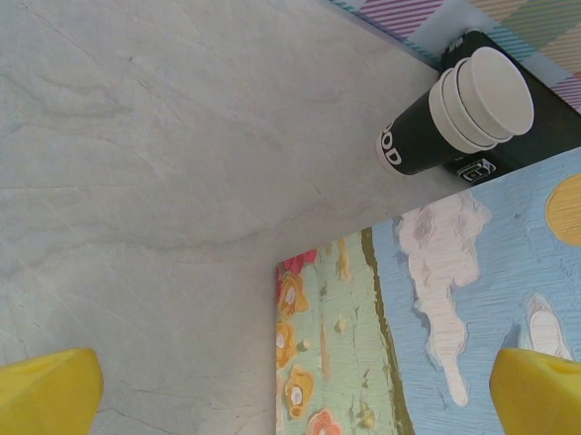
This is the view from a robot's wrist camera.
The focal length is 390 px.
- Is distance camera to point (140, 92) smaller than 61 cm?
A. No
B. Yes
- B. Yes
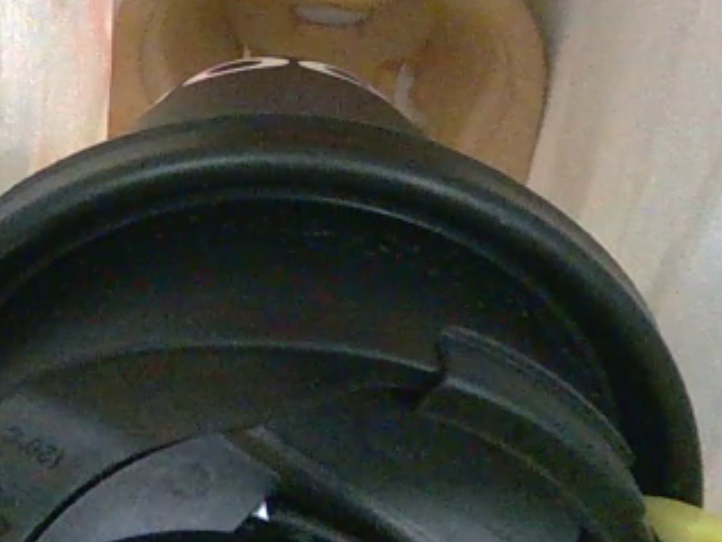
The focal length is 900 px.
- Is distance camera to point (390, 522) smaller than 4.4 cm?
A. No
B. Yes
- A. No
